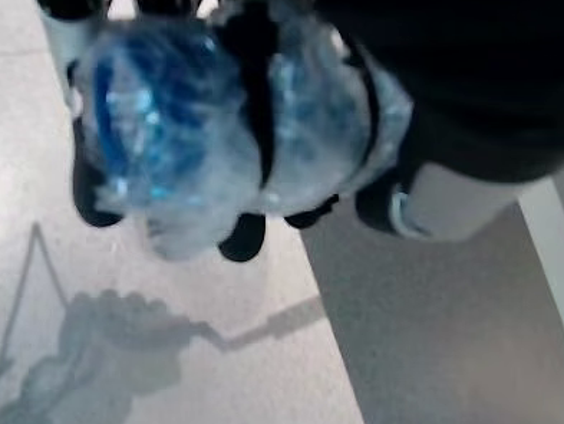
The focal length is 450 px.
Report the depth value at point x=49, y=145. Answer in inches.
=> 14.8
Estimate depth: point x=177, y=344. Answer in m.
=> 0.382
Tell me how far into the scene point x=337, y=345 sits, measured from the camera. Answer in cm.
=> 46.9
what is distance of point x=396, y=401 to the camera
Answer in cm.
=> 48.7
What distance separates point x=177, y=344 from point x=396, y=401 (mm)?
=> 254
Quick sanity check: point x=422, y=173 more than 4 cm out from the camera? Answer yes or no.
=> Yes.
